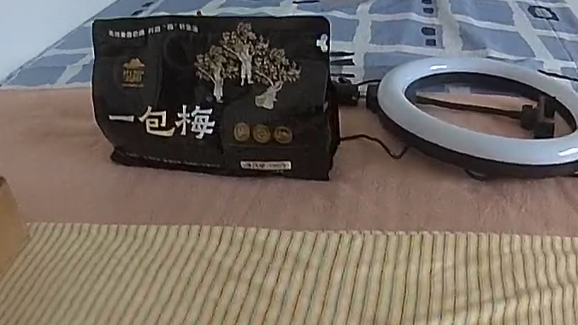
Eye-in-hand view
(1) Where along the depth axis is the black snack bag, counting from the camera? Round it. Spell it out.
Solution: forty-seven centimetres
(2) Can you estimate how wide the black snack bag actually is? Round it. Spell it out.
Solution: fifteen centimetres
